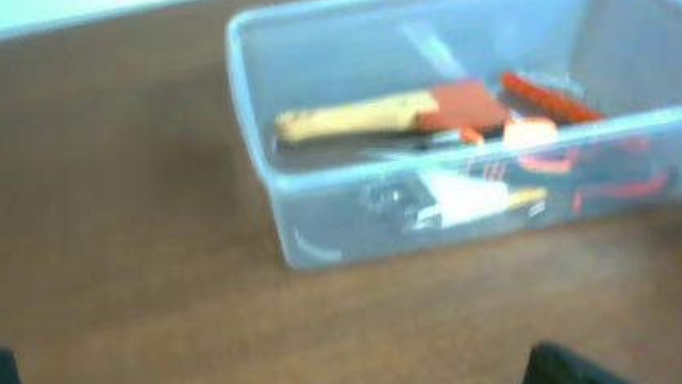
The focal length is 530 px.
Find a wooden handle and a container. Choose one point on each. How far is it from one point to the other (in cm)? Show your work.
Wooden handle: at (381, 115), depth: about 42.1 cm
Container: at (581, 20), depth: about 44.2 cm
Difference across the image: about 19.1 cm
Depth difference = 44.2 - 42.1 = 2.1 cm
Straight-line distance = sqrt(difference across the image^2 + depth difference^2) = sqrt(19.1^2 + 2.1^2) = 19.2 cm
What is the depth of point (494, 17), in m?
0.437
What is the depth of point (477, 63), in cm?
46.8
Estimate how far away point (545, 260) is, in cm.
34.6
